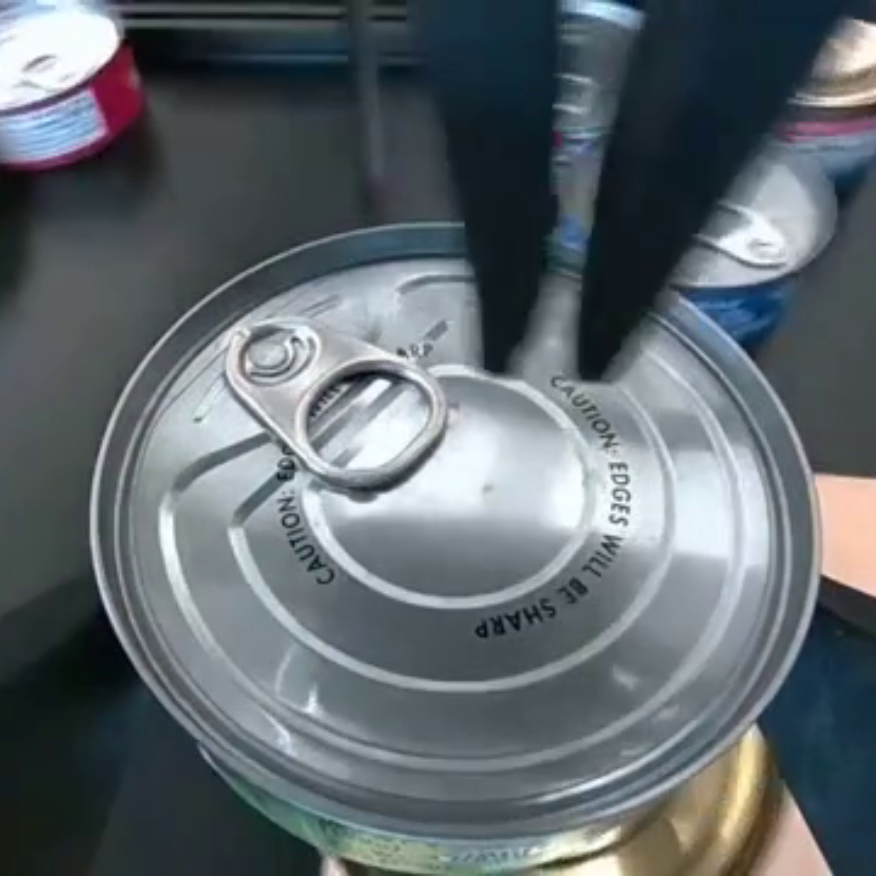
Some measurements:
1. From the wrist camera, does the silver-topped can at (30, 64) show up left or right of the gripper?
left
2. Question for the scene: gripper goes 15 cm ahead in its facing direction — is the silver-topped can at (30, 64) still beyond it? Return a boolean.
true
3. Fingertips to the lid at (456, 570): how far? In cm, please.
2.8 cm
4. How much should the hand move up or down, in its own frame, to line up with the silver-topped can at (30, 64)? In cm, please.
9.4 cm up
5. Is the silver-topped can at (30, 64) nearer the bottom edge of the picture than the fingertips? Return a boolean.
false
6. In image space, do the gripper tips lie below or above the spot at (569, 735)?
above
